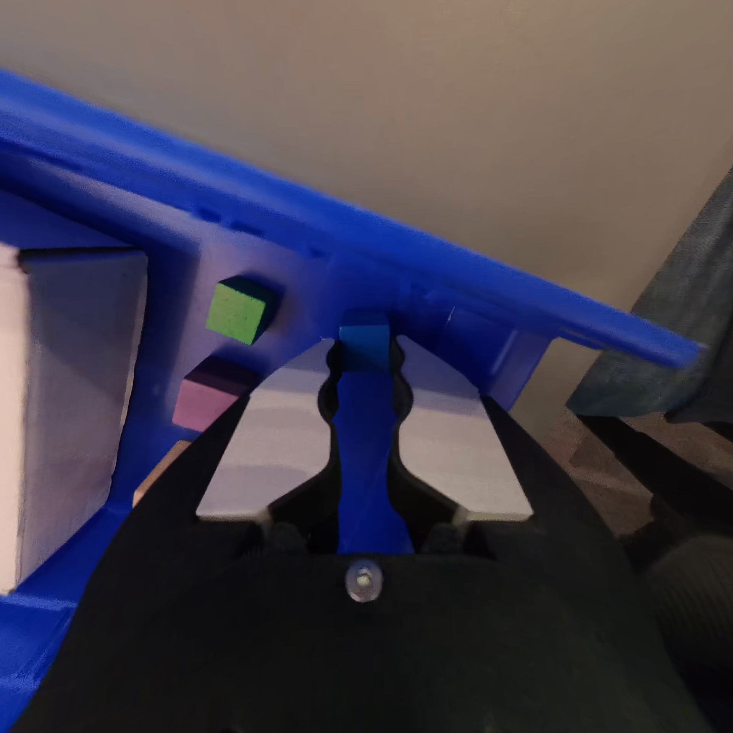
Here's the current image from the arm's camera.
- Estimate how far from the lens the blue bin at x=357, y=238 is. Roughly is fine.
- Roughly 43 mm.
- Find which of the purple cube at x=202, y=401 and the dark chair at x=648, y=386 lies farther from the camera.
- The dark chair is the farther one.
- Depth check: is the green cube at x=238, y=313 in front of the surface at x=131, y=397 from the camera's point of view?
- Yes.
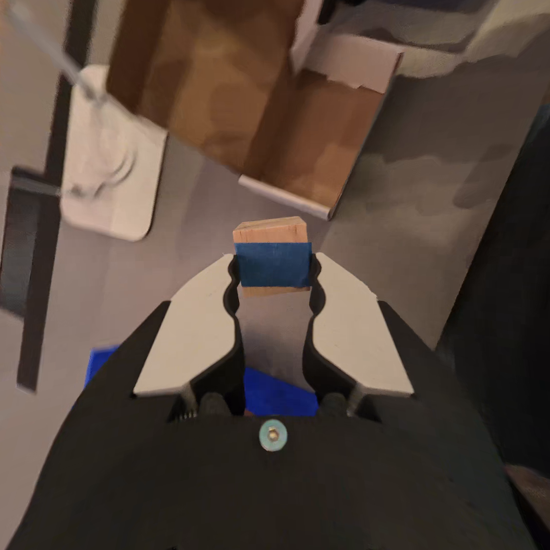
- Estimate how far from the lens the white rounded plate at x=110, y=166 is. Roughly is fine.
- Roughly 333 mm.
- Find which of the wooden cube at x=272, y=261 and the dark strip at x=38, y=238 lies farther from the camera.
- The dark strip is the farther one.
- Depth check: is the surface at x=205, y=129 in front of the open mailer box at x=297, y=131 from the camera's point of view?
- Yes.
